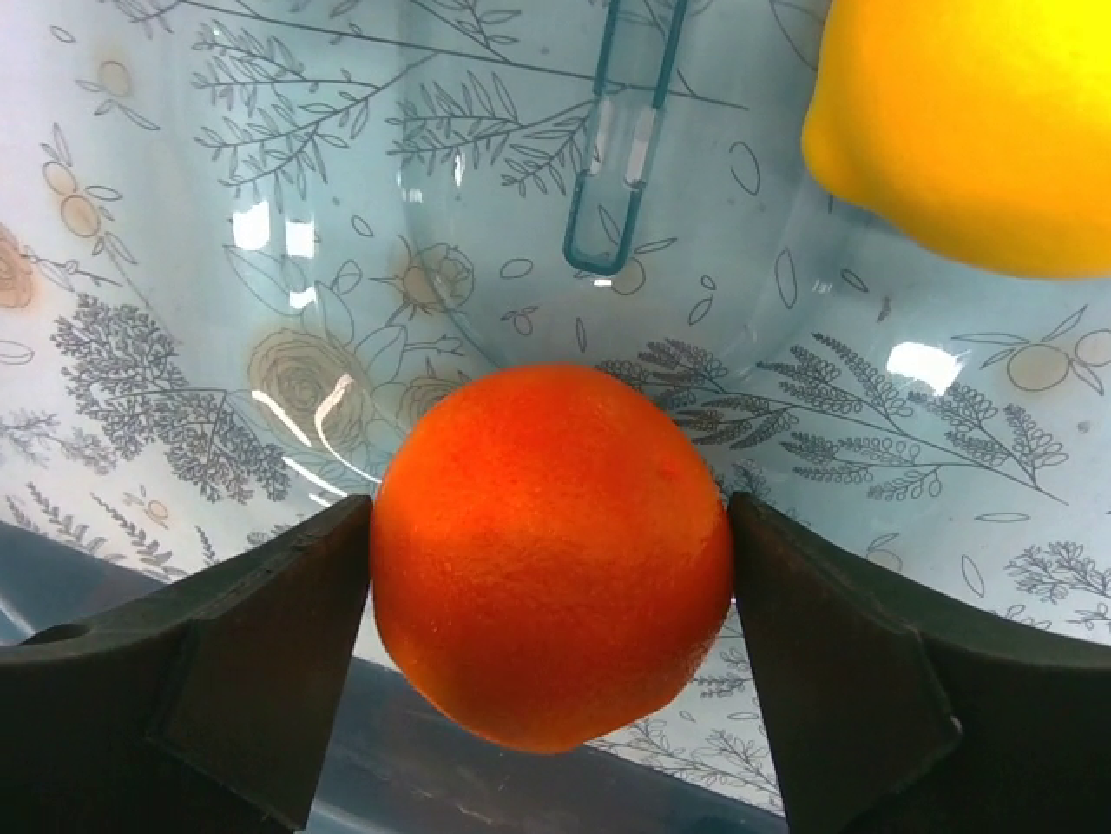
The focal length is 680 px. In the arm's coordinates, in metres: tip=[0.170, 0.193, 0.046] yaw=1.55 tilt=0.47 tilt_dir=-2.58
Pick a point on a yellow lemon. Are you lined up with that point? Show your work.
Yellow lemon: pixel (959, 120)
Spot straight below the gripper: (549, 512)
Offset right in the picture ≈ 0.056 m
Offset up in the picture ≈ 0.080 m
Picture right, in the arm's axes = (cos(yaw), sin(yaw)) = (cos(1.55), sin(1.55)) = (0.021, 1.000)
Picture up, in the arm's axes = (-sin(yaw), cos(yaw)) = (-1.000, 0.021)
Move = offset right × picture right + offset up × picture up = 0.056 × (0.021, 1.000) + 0.080 × (-1.000, 0.021) = (-0.079, 0.058) m
Goal = tip + move = (0.170, 0.193) + (-0.079, 0.058) = (0.091, 0.251) m
Distance to move = √((-0.079)² + 0.058²) = 0.098 m
Lined up (within 0.02 m)? 0.098 ≥ 0.02, so no
